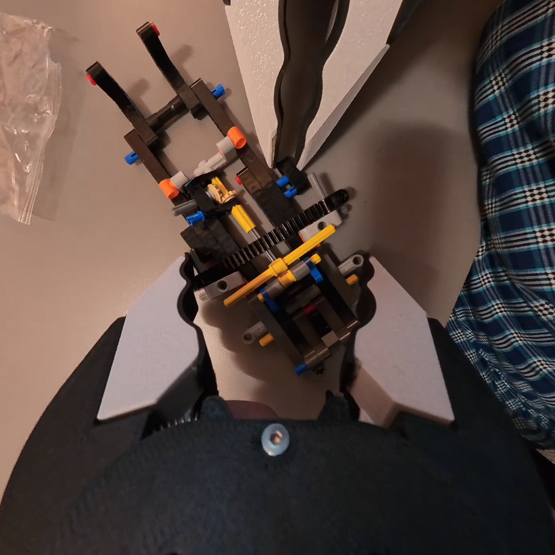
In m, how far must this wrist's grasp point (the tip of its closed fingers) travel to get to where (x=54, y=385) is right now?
0.171

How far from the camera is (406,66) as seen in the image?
14.3 cm

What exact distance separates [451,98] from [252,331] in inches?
7.43

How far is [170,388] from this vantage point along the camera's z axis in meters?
0.062

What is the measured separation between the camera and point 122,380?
0.065m

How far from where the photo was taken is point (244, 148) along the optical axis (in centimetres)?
13.7

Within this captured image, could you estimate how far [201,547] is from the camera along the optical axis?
0.037 meters

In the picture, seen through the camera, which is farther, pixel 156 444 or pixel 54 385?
pixel 54 385

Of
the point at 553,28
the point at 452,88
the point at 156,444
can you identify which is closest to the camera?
the point at 156,444

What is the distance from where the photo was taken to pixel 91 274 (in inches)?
5.90

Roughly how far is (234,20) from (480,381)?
5.87 inches

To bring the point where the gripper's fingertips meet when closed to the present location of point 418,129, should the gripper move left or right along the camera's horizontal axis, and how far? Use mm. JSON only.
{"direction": "right", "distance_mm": 88}

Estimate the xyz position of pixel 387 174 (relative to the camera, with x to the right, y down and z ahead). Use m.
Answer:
(0.069, -0.065, 0.147)

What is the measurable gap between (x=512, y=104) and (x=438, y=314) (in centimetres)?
11.6

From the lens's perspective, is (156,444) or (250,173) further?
(250,173)

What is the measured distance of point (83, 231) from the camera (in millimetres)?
148

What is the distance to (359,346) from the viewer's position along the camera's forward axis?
0.074 metres

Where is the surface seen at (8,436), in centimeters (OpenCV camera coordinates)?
(-17.9, 10.6, 15.5)

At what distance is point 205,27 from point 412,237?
0.181 metres

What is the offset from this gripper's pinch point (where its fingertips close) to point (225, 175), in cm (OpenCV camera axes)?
(-3.3, -4.8, -0.5)

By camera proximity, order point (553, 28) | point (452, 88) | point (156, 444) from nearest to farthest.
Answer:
point (156, 444) → point (553, 28) → point (452, 88)

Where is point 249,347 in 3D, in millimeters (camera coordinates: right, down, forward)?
(-19, 46, 153)

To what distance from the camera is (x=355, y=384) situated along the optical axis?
2.73 inches

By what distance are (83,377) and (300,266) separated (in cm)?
9.7

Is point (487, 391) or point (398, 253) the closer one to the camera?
point (487, 391)

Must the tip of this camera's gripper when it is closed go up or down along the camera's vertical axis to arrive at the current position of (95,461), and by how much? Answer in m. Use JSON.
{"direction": "down", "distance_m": 0.054}

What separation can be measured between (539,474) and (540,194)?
0.372 meters
